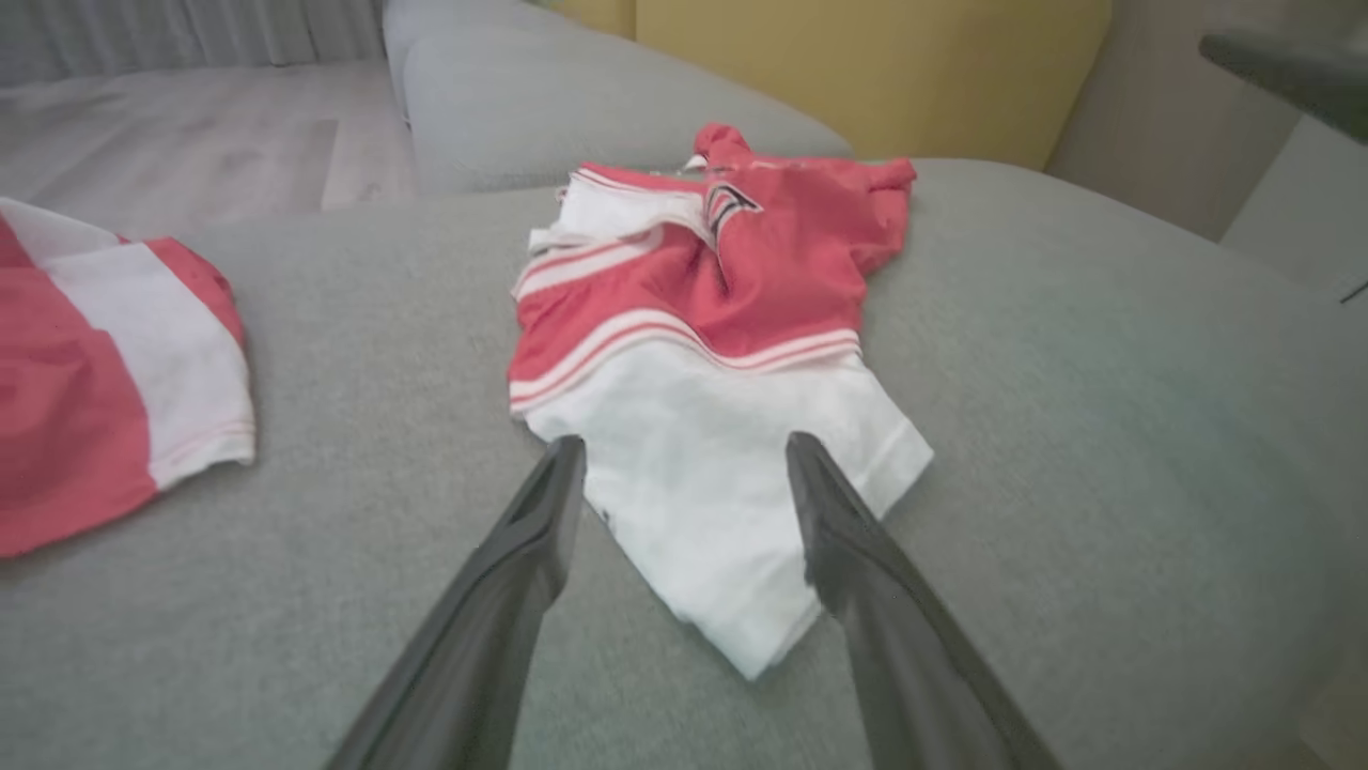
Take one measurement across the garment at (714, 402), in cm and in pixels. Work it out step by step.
Physical size ≈ 13.5 cm
Opposite edges: (515, 415), (884, 392)
Size in the image = √((884 − 515)² + (415 − 392)²) = 370 px
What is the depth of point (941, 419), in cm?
21.5
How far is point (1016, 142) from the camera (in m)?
0.745
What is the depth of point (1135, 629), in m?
0.164
